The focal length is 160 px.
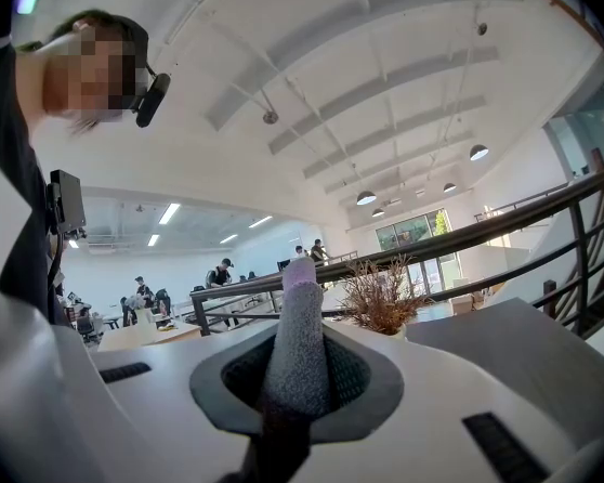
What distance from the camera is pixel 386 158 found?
4.80 m

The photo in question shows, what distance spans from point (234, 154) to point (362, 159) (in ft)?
12.60

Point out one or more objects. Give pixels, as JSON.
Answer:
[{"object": "cloth", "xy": [298, 344]}]

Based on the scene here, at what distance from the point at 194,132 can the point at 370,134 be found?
4.10 metres

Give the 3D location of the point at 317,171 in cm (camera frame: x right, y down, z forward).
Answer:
(47.0, -208.9, 467.7)

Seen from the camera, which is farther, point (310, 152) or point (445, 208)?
point (445, 208)

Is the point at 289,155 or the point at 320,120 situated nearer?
the point at 320,120

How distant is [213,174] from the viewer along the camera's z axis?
222.0cm

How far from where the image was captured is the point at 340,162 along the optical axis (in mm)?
4565

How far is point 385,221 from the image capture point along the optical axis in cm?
649.3

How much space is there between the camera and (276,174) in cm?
371.5

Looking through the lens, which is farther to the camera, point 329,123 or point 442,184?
point 442,184

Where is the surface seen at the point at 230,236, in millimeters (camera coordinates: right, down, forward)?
(-2819, -193, 6119)

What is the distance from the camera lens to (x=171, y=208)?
3001mm

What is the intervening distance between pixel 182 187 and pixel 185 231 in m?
4.96

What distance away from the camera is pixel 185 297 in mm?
5195

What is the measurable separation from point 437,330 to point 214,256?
716.8 centimetres

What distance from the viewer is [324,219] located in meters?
5.50
